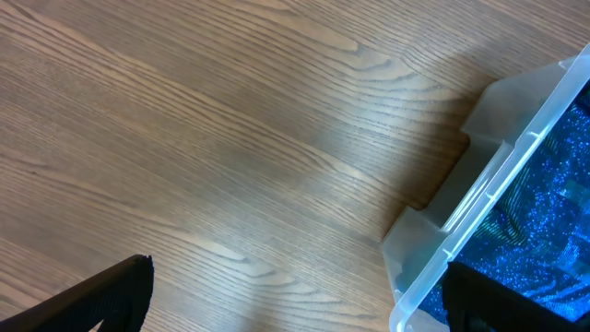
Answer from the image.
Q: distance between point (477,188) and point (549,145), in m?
0.167 m
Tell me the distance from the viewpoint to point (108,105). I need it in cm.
35.1 cm
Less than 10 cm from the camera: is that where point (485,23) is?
No
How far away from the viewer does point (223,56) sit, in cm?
33.2 cm
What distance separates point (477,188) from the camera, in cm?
21.9 cm
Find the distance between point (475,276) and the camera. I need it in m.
0.080 m
